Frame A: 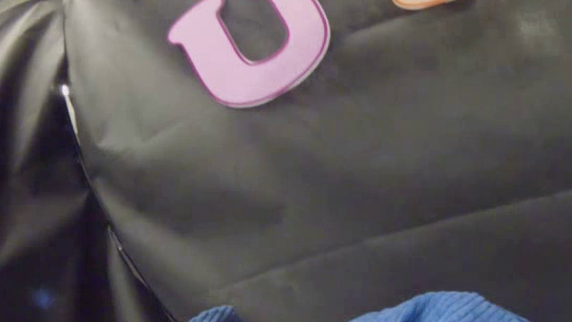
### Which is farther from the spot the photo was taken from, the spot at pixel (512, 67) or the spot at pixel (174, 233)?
spot at pixel (174, 233)

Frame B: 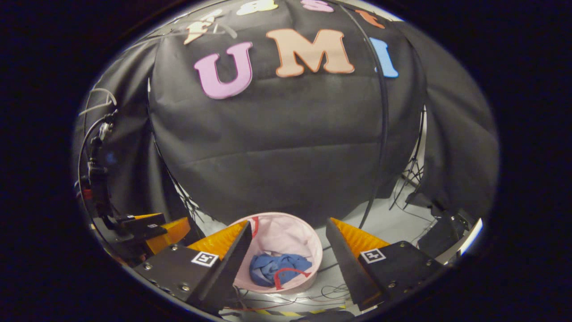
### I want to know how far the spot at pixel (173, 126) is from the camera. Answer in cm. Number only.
51.7

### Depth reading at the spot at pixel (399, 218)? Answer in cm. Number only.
86.0

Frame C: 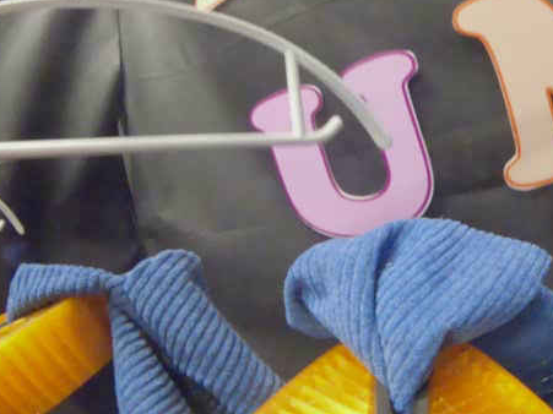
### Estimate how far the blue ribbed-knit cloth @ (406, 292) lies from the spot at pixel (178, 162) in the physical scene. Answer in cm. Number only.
65.7

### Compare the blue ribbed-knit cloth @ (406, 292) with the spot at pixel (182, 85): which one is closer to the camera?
blue ribbed-knit cloth @ (406, 292)

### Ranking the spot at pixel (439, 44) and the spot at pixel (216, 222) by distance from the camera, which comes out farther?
spot at pixel (216, 222)

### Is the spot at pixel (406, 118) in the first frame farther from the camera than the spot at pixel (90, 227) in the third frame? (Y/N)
N

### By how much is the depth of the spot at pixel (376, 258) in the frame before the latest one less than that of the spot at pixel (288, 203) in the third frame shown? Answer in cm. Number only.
55.5

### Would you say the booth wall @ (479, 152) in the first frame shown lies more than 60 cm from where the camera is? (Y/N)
N

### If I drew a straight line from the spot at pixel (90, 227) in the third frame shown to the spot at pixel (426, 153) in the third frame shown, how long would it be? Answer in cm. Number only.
63.4

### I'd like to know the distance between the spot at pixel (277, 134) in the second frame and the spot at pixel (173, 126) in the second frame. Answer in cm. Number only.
52.8

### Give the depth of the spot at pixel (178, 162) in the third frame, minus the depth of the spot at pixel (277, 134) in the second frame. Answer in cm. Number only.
14.5

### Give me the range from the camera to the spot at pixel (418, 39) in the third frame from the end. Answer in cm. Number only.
41.1

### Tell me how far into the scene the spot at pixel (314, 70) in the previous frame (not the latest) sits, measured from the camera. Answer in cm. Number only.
43.8

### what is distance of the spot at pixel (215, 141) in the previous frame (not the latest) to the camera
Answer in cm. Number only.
57.4

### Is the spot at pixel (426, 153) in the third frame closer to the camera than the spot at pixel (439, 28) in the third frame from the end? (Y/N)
N

